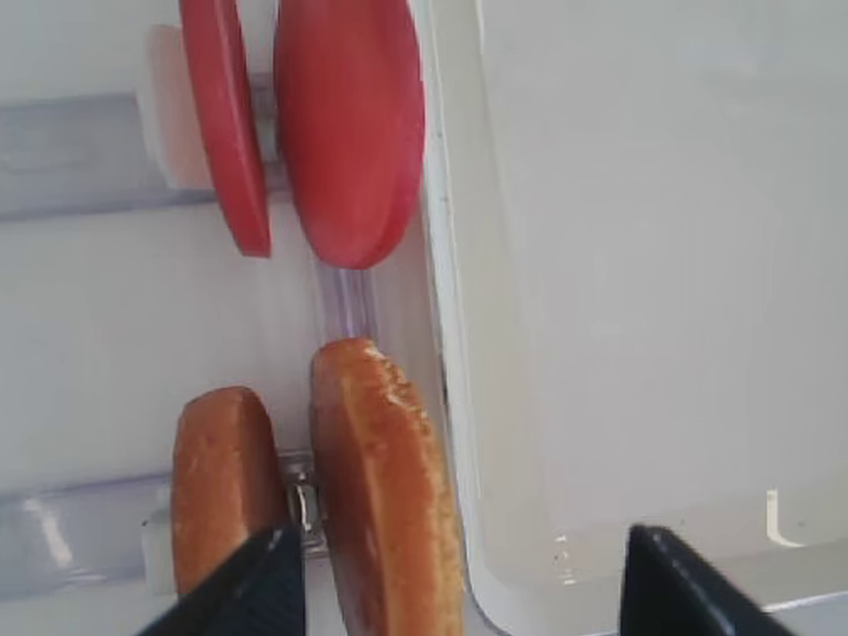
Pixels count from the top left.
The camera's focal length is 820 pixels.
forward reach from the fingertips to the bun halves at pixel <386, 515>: 5.1 cm.
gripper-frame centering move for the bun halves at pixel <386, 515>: Left by 1.6 cm, down by 2.4 cm.
